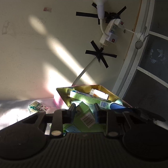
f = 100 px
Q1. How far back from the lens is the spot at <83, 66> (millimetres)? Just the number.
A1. 469

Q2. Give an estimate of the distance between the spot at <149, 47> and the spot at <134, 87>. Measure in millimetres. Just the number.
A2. 297

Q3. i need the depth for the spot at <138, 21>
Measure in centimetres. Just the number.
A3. 48

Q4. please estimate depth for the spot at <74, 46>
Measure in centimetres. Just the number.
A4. 39

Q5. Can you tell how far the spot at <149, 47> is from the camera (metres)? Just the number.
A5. 0.50

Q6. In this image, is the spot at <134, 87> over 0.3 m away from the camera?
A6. Yes

